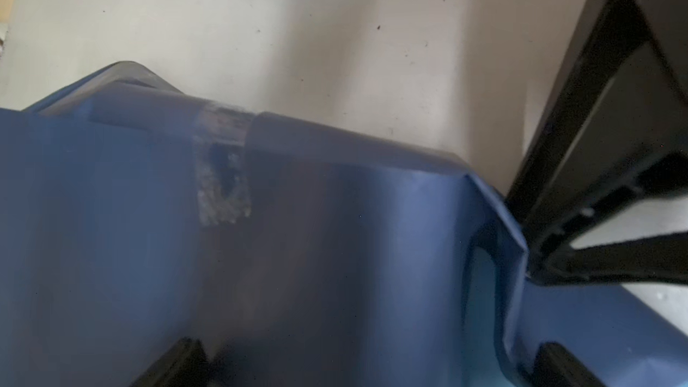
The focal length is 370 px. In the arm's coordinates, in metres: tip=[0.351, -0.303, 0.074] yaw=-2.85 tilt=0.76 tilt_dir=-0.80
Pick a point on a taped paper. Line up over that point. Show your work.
Taped paper: pixel (77, 226)
Going straight down, the gripper lands at: (430, 316)
Offset right in the image ≈ -0.091 m
Offset up in the image ≈ 0.034 m
Image right, in the arm's axes = (cos(yaw), sin(yaw)) = (cos(-2.85), sin(-2.85)) = (-0.958, -0.287)
Image up, in the arm's axes = (-sin(yaw), cos(yaw)) = (0.287, -0.958)
Move = offset right × image right + offset up × image up = -0.091 × (-0.958, -0.287) + 0.034 × (0.287, -0.958) = (0.097, -0.006) m
Goal = tip + move = (0.351, -0.303) + (0.097, -0.006) = (0.448, -0.309) m
Distance to move = √(0.097² + (-0.006)²) = 0.097 m
Lined up already (within 0.02 m)? 0.097 ≥ 0.02, so no
